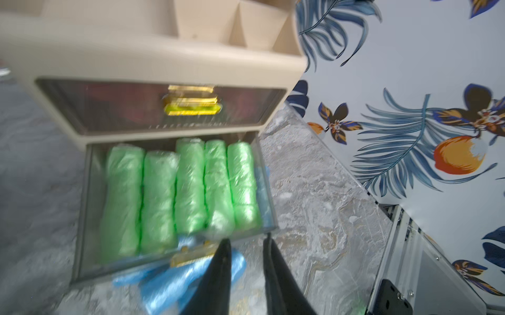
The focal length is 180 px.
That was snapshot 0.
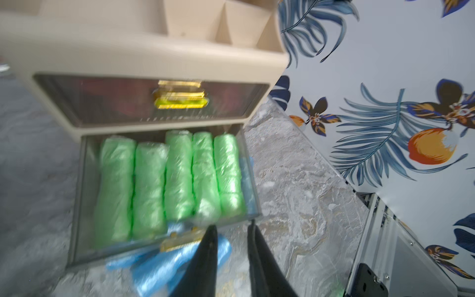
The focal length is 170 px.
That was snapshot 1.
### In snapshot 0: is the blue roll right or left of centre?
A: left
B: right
A

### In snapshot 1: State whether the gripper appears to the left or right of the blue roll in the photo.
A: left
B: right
B

